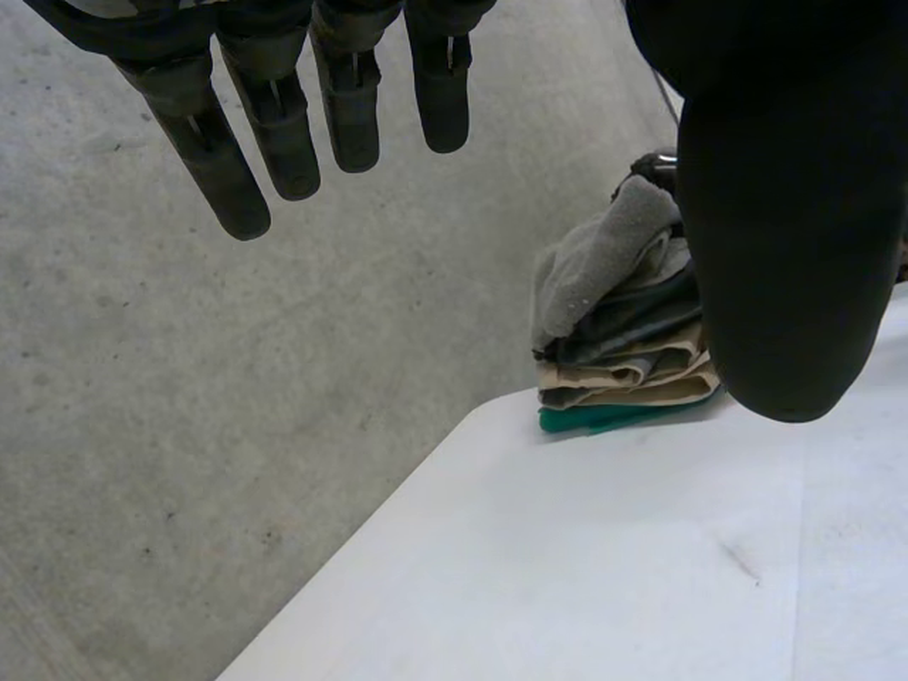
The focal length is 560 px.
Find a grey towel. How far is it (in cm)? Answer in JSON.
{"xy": [600, 251], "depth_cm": 53.5}
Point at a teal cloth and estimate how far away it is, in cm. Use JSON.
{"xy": [603, 419], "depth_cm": 63.9}
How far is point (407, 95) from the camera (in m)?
1.10
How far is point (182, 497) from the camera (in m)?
0.61
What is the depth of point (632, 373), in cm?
56.2
